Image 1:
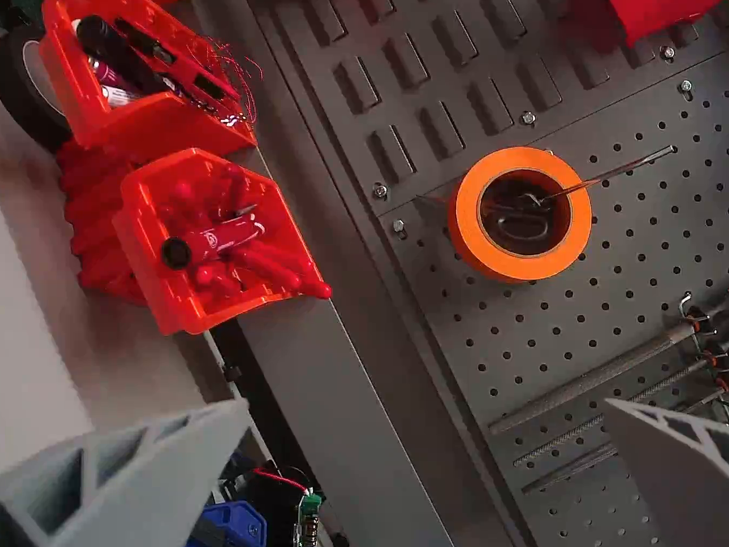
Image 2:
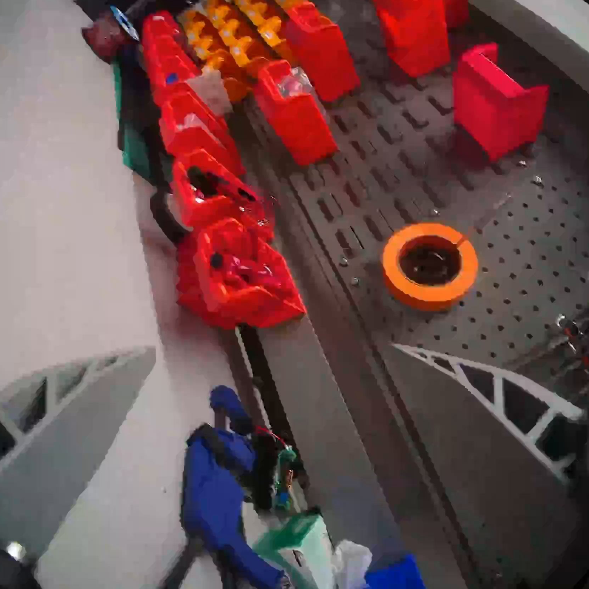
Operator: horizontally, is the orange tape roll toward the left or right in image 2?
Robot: right
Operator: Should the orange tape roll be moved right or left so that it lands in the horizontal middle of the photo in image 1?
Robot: left
